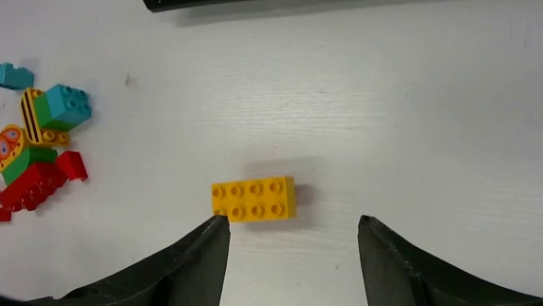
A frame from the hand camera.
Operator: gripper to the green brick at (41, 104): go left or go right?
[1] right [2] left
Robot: 2
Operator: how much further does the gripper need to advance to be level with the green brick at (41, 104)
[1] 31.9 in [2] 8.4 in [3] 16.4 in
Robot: 2
